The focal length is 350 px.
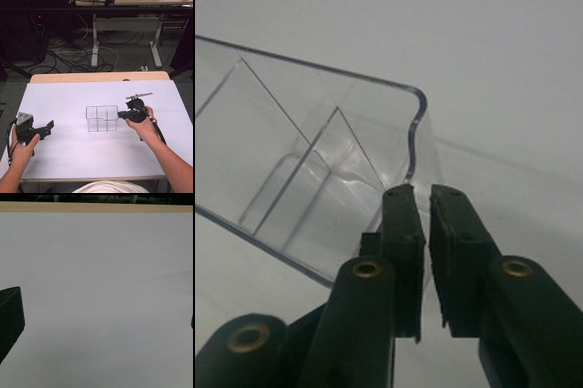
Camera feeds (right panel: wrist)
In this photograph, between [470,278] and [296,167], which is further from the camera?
[296,167]

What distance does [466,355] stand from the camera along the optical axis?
0.521 ft

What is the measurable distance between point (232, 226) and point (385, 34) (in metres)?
0.17

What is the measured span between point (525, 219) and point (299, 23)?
248 mm

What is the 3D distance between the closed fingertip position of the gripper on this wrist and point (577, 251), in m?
0.10

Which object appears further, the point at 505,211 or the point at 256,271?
the point at 256,271

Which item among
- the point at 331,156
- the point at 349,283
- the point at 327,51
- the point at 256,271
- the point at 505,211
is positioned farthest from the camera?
the point at 327,51

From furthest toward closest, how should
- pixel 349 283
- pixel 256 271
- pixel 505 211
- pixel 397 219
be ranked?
pixel 256 271
pixel 505 211
pixel 397 219
pixel 349 283

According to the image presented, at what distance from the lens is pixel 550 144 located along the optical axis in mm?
191

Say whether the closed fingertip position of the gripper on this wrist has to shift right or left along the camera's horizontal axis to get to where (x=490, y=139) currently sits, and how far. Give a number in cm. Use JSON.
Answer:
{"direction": "right", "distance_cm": 4.9}

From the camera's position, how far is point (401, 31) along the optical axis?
260mm

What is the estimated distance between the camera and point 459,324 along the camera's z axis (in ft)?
0.26

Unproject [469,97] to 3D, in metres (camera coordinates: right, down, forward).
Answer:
(0.050, -0.060, 0.218)

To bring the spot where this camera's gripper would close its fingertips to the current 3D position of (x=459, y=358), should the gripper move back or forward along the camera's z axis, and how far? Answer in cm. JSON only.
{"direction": "forward", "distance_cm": 4.6}

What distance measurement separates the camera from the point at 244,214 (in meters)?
0.23

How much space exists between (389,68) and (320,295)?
159mm

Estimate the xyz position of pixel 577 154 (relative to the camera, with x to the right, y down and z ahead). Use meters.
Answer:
(0.100, -0.021, 0.185)

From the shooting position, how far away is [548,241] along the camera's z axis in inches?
6.71

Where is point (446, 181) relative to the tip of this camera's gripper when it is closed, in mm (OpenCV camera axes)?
(23, -15, 86)

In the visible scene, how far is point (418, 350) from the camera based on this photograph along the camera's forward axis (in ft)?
0.54

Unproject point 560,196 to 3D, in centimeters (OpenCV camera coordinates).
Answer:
(8.8, 0.1, 17.8)

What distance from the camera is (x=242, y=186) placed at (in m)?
0.24

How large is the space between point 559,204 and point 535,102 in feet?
0.21

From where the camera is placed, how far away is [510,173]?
7.48 inches

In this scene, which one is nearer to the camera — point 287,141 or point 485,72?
point 485,72

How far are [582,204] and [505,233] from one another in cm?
4.0
